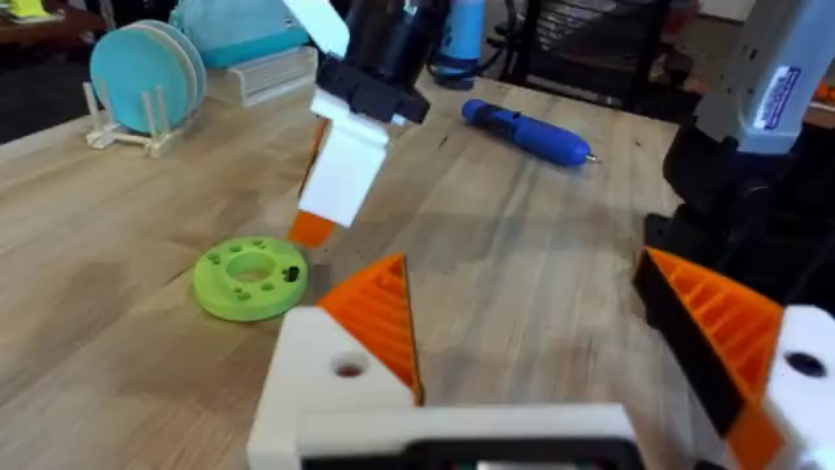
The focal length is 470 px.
Prompt: From the white holder at pixel (x=108, y=132), how far is the blue screwdriver at pixel (x=555, y=144)?
Response: 56.1 cm.

Prompt: Looking at the picture, what's the actual width of the blue screwdriver?
Response: 4.5 cm.

Prompt: Which one is closer to the lens, the blue screwdriver or the white holder at pixel (x=108, y=132), in this image?
Response: The white holder.

Prompt: Tell me the actual length of the blue screwdriver.
Response: 21.4 cm.

